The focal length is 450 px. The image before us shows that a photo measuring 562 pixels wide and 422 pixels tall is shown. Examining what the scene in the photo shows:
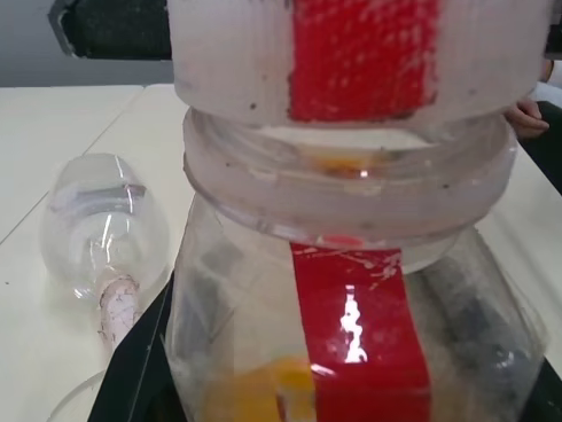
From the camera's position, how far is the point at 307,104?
0.205 feet

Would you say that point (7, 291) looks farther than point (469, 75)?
Yes

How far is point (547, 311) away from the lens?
244 millimetres

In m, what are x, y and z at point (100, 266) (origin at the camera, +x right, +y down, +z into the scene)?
(-0.091, 0.028, 0.224)

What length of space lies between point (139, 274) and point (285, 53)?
19.6 cm

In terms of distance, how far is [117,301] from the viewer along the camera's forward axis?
0.20 m

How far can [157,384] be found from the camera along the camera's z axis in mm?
61

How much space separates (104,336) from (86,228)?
0.06m

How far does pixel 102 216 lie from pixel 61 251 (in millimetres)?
28

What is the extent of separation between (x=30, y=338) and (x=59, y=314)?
19mm

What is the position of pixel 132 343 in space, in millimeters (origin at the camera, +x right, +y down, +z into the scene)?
(-23, 20, 67)

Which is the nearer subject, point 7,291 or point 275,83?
point 275,83

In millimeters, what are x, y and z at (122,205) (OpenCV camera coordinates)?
(-84, -3, 237)

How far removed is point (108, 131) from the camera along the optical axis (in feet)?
1.47

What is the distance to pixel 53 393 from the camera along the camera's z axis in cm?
20.6

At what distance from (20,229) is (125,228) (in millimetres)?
129

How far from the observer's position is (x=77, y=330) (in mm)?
236

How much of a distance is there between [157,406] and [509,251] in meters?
0.28

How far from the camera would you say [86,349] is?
0.23 m

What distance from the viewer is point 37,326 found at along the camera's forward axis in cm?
24.0
